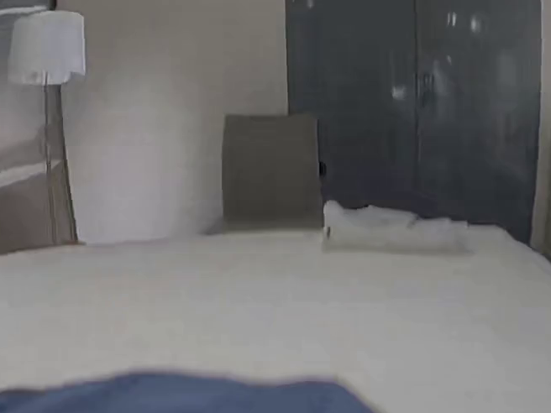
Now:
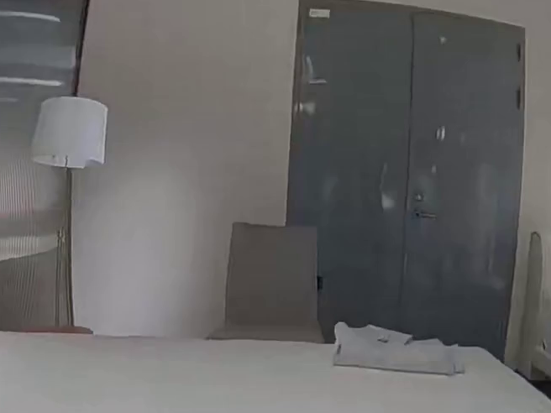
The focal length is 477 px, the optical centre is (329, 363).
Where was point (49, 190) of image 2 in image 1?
[38, 115]
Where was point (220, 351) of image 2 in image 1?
[208, 246]
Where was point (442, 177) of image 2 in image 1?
[454, 58]
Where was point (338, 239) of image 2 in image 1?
[346, 129]
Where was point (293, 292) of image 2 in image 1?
[295, 182]
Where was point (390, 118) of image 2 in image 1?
[393, 0]
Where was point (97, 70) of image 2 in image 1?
out of view
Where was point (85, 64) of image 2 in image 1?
out of view
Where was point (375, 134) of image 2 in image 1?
[377, 17]
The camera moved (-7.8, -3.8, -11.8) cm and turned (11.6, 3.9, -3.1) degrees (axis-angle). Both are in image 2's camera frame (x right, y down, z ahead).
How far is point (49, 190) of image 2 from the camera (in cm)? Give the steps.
In image 1: (38, 115)
Lens distortion: too large to triangulate
Estimated depth ≈ 235.4 cm
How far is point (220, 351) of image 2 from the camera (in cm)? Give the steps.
In image 1: (208, 246)
Lens distortion: too large to triangulate
Estimated depth ≈ 118.4 cm
